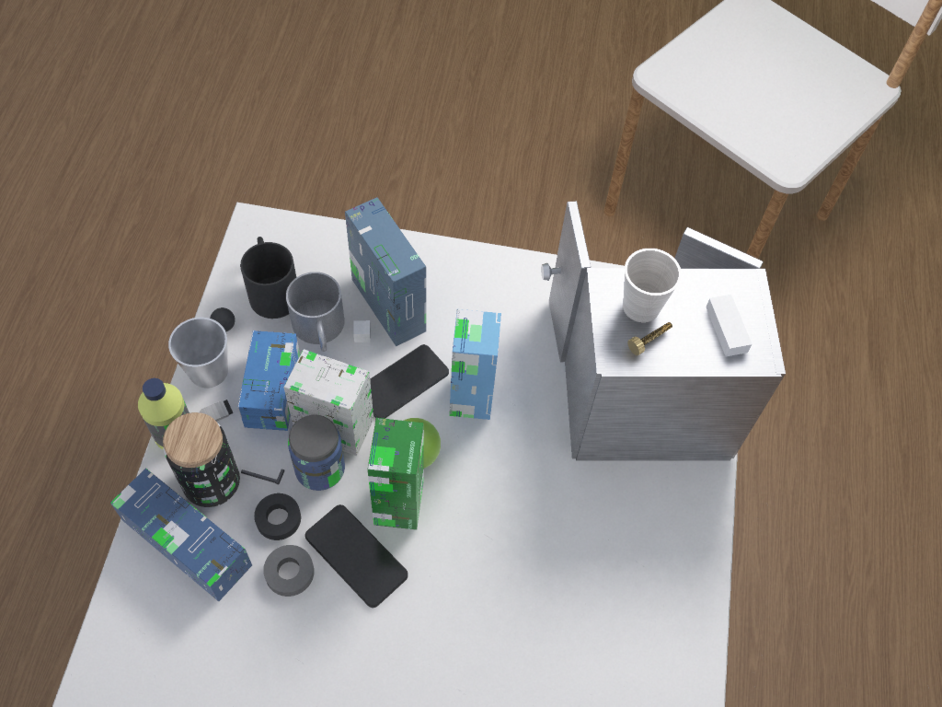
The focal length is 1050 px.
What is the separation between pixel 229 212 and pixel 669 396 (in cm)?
148.6

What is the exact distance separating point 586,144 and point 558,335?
1173mm

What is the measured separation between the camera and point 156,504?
1470mm

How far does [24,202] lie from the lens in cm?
255.9

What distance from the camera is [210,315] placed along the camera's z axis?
1712 mm

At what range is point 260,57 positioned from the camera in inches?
111.50

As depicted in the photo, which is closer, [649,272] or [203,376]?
[649,272]

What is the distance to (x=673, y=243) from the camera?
2571 mm

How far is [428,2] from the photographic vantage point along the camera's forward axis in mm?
2965

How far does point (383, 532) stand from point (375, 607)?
0.112 m

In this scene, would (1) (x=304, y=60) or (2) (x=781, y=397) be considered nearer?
(2) (x=781, y=397)

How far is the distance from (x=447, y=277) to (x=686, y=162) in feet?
3.832

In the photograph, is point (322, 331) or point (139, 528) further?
point (322, 331)

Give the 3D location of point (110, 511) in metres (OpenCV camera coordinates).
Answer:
(-0.746, 0.327, 2.169)

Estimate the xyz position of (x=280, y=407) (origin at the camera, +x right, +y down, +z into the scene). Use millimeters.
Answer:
(-284, 80, 1555)

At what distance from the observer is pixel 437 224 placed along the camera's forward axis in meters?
2.573

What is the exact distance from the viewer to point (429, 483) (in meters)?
1.578

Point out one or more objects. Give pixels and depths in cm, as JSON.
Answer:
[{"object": "cup", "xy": [649, 279], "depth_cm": 141.9}]
